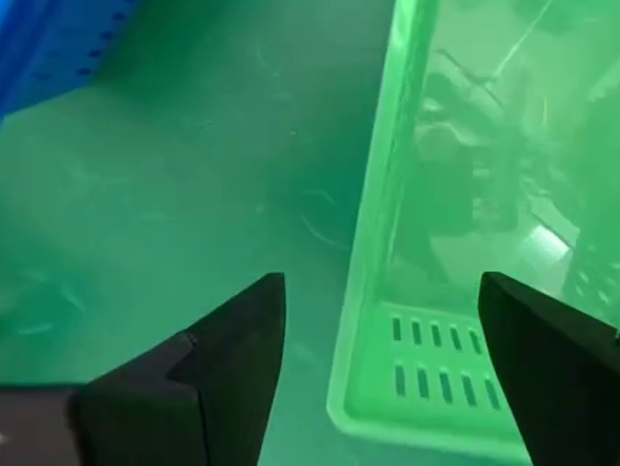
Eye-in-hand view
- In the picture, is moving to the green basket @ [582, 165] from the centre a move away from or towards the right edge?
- towards
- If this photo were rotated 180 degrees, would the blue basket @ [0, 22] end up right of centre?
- yes
